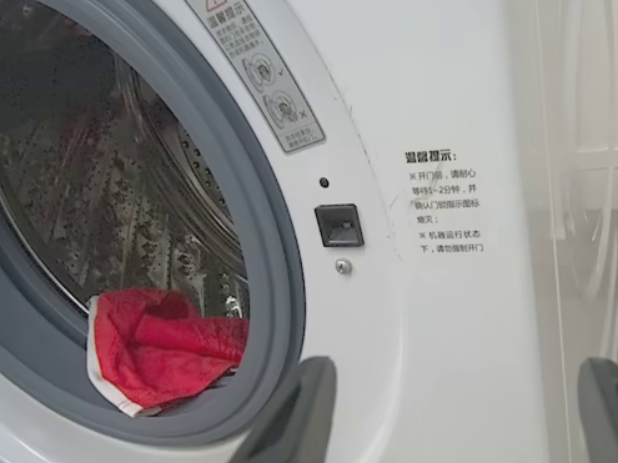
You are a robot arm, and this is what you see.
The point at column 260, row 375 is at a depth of 368mm.
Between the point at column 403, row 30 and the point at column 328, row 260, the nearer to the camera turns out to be the point at column 403, row 30.
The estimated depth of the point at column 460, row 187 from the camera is 241mm.
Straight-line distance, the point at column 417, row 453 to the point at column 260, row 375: 106mm.
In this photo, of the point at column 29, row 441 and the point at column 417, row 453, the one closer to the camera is the point at column 417, row 453.
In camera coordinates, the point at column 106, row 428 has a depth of 476mm.
